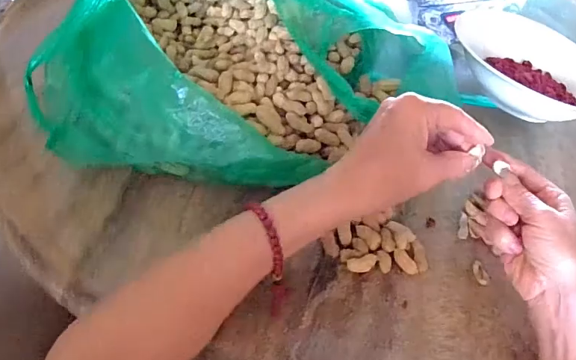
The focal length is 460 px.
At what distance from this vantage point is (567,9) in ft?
2.520

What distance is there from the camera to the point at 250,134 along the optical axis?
35.7cm

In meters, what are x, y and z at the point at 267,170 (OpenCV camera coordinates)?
(-0.017, -0.008, 0.368)

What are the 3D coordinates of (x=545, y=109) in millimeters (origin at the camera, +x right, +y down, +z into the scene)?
(263, -84, 427)

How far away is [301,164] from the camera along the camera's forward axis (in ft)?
1.223

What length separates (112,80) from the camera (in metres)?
0.363

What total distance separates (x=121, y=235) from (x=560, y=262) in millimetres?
339

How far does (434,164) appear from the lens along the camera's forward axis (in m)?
0.309

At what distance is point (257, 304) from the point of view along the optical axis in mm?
332

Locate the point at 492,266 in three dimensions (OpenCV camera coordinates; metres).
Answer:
(0.172, 0.072, 0.356)

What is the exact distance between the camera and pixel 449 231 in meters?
0.383

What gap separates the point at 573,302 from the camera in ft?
0.848

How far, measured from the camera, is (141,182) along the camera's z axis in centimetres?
41.4
